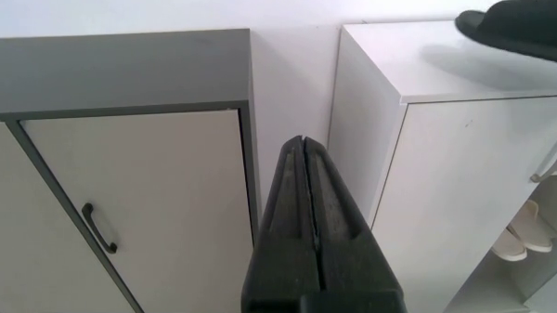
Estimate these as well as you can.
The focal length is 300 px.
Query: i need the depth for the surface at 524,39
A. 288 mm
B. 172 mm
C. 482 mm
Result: A. 288 mm
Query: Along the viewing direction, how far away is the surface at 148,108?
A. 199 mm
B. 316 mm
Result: B. 316 mm
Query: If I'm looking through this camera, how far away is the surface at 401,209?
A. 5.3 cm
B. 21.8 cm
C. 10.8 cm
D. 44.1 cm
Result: D. 44.1 cm
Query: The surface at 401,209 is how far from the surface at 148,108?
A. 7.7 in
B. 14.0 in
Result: B. 14.0 in
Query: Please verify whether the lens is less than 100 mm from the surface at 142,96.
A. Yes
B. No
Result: B. No
